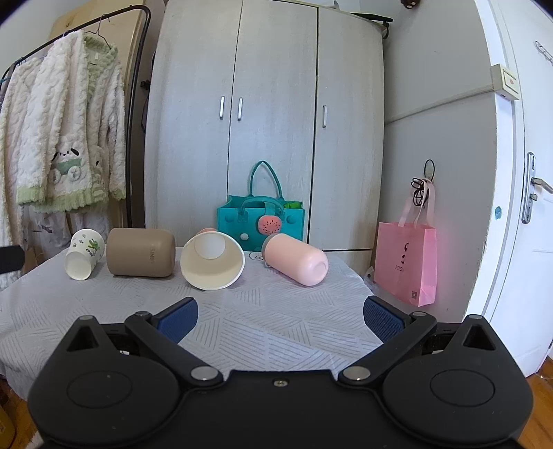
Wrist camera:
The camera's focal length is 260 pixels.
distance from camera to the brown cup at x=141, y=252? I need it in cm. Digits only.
32.5
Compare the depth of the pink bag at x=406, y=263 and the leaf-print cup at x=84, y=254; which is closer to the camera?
leaf-print cup
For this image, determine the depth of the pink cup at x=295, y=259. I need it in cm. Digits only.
37.5
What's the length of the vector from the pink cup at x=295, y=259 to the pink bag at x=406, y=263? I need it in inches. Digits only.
23.3
